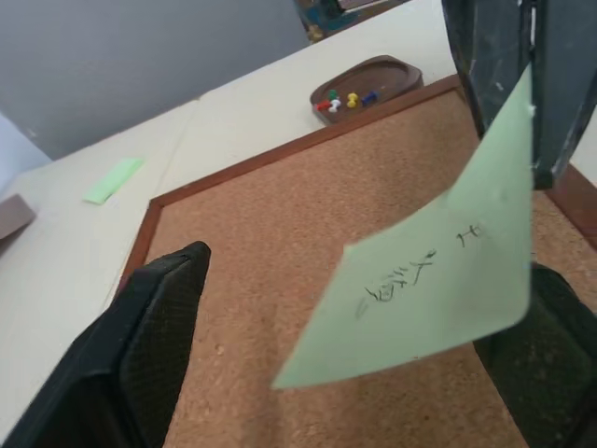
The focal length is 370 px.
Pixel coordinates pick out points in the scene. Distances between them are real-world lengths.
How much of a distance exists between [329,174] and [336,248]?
2.80 inches

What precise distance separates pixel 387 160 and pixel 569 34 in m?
0.181

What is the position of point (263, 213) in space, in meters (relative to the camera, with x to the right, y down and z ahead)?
(-0.025, -0.009, 0.262)

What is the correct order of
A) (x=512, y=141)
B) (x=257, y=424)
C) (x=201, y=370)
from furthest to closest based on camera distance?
(x=201, y=370)
(x=257, y=424)
(x=512, y=141)

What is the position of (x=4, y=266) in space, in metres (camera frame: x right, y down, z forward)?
(-0.343, 0.047, 0.422)

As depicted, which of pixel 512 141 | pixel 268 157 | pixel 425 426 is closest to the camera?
pixel 512 141

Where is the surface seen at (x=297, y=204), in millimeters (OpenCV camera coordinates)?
(-1, -15, 252)

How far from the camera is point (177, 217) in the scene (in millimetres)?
308

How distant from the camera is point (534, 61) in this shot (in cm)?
6.3

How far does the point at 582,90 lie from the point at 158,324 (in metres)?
0.084

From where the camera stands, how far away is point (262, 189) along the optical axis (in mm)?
282

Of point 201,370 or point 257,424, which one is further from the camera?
point 201,370

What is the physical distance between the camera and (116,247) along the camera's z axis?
0.341 m

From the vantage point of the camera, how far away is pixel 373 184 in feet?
0.768

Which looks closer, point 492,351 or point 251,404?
point 492,351

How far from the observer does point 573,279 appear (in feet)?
0.481

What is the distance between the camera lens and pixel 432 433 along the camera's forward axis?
0.428 ft

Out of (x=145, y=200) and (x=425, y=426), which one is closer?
(x=425, y=426)

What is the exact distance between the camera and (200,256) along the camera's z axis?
0.093 m

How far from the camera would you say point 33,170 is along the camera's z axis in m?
0.679

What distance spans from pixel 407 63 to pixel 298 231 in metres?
0.198

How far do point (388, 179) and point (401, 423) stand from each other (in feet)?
0.464

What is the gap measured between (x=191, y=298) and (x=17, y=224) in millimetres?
511
